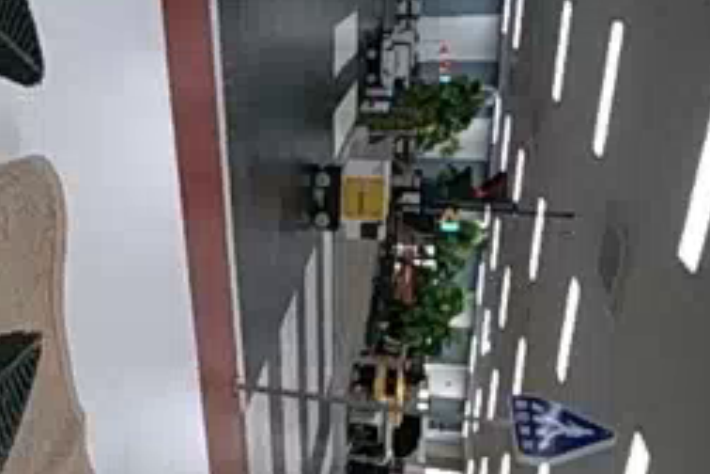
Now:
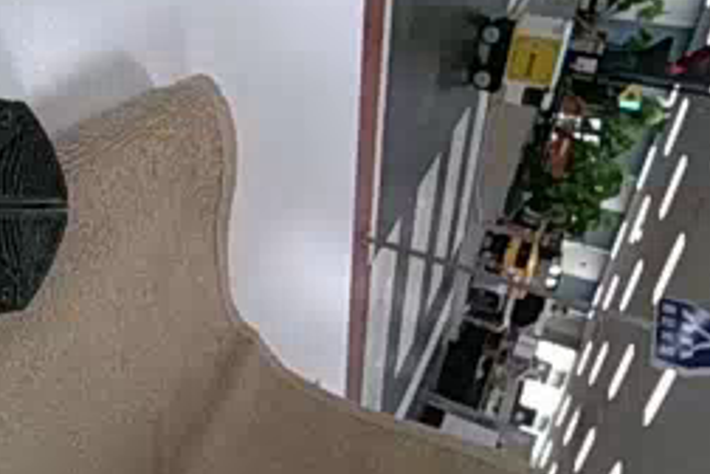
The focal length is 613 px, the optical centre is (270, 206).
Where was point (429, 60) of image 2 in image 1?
[271, 209]
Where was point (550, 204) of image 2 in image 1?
[406, 329]
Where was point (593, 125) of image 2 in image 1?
[428, 251]
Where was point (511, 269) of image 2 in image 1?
[382, 398]
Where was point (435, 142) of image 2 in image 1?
[288, 284]
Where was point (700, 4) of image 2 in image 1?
[488, 139]
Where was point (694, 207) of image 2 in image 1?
[525, 312]
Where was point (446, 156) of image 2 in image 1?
[302, 297]
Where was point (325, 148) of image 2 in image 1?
[154, 260]
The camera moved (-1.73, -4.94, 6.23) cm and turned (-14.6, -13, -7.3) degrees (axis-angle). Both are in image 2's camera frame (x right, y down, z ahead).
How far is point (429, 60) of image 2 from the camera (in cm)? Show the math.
Same point in image 1: (271, 209)
Lens distortion: small
Corrected for the turn = (271, 209) rotated by (14.6, 13, 7.3) degrees = (425, 57)
Shift in x = 425 - 429 = -4 px, too small to triangulate
Depth ~ 403.6 cm
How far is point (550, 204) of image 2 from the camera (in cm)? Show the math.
Same point in image 1: (406, 329)
Lens distortion: small
Corrected for the turn = (406, 329) rotated by (14.6, 13, 7.3) degrees = (550, 201)
Shift in y = 201 - 204 = -3 px, too small to triangulate
Depth ~ 986.0 cm
